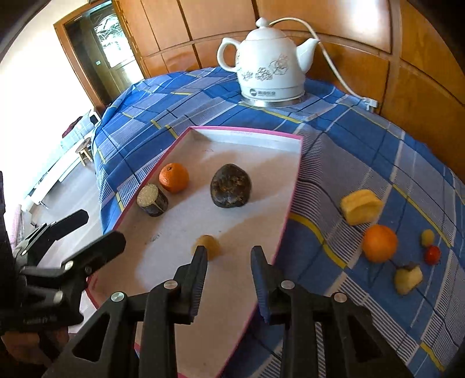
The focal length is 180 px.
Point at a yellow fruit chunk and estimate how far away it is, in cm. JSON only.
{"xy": [360, 206], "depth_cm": 15.4}
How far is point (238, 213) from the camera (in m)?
0.200
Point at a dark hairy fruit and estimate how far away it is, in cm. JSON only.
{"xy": [231, 184], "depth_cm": 19.0}
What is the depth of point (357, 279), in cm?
13.5
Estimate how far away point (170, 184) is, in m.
0.216
